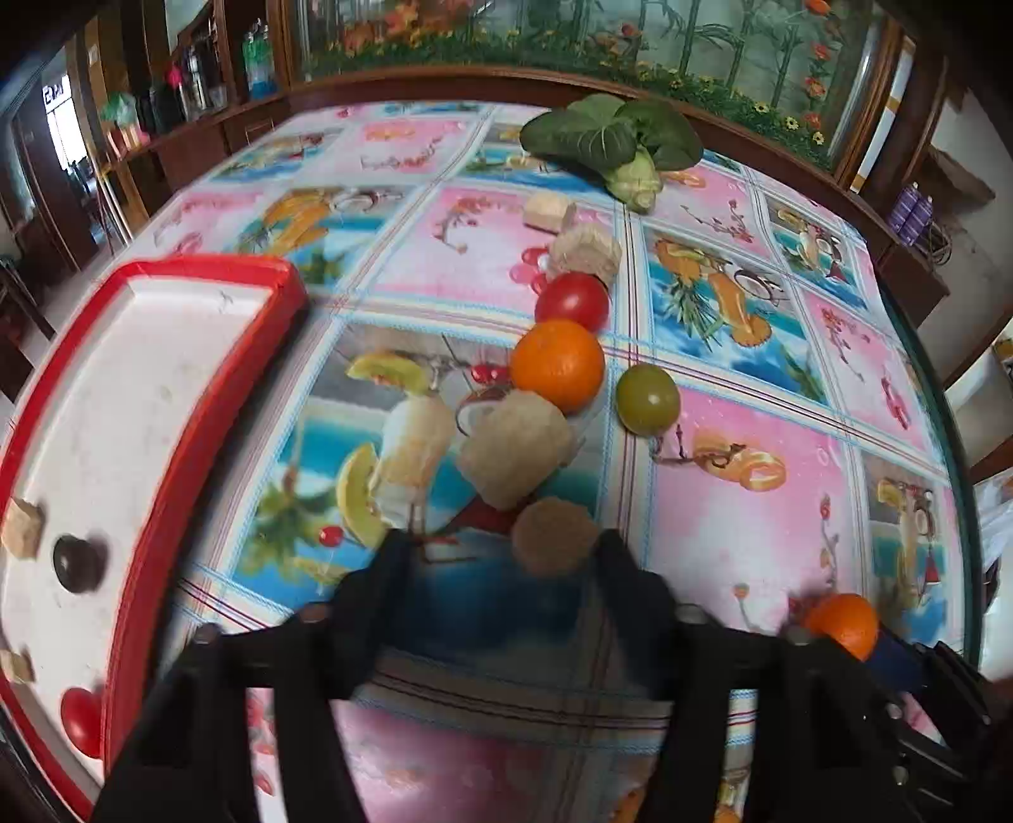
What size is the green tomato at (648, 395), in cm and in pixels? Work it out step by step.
Actual size ≈ 2.6 cm
Endpoints: (648, 364), (648, 436)
Size in the image = 436 − 364 = 72 px
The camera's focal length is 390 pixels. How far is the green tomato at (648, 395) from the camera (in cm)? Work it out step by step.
Distance from the camera = focal length × actual size / size in the image = 390 × 2.6 / 72 = 14.1 cm
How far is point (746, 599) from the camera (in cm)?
11.7
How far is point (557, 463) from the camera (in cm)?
12.1
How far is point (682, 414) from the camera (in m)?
0.153
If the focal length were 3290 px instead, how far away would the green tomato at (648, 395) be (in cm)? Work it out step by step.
Distance from the camera = focal length × actual size / size in the image = 3290 × 2.6 / 72 = 118.8 cm
